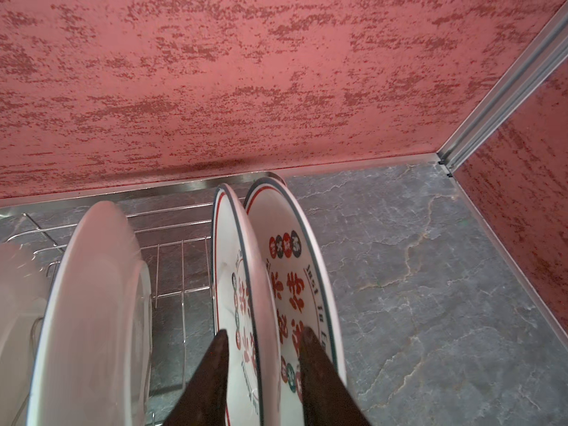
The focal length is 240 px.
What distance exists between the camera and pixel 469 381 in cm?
29.3

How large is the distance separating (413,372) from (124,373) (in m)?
0.296

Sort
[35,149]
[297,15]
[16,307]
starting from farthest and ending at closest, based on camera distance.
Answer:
[35,149] → [297,15] → [16,307]

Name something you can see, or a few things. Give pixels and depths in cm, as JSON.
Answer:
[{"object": "red back wall", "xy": [256, 92], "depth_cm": 30.1}]

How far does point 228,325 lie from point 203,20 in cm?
26.9

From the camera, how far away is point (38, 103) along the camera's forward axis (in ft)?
0.795

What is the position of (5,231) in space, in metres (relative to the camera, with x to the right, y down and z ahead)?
(-0.396, 0.025, 0.301)

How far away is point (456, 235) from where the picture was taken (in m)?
0.388

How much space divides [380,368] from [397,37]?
358 millimetres

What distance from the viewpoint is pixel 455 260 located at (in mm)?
368

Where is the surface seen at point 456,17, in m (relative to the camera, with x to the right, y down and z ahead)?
(0.197, -0.212, 0.293)

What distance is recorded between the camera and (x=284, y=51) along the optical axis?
268 millimetres

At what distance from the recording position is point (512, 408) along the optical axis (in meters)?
0.286

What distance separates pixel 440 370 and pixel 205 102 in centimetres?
40.6

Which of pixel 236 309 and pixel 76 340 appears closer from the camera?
pixel 76 340

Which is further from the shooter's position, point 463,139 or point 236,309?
point 463,139

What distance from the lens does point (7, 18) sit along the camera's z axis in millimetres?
182

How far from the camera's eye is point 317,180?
1.347 ft
